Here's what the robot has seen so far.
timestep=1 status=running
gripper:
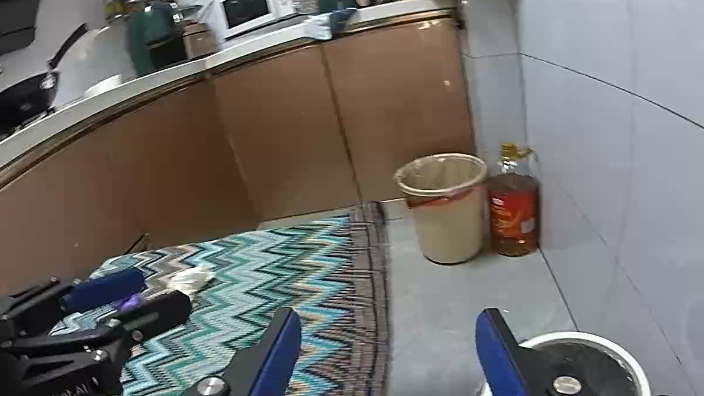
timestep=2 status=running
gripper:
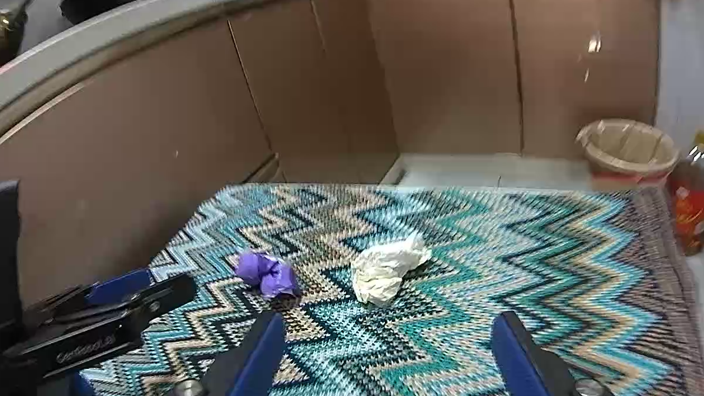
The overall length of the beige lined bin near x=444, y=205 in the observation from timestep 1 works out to 0.360 metres.
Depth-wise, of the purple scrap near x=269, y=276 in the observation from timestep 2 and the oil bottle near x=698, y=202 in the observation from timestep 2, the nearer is the purple scrap.
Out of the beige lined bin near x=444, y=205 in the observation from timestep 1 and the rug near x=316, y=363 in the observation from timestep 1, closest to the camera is the rug.
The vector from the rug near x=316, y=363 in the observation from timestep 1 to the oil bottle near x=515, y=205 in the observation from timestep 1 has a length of 0.846 metres.
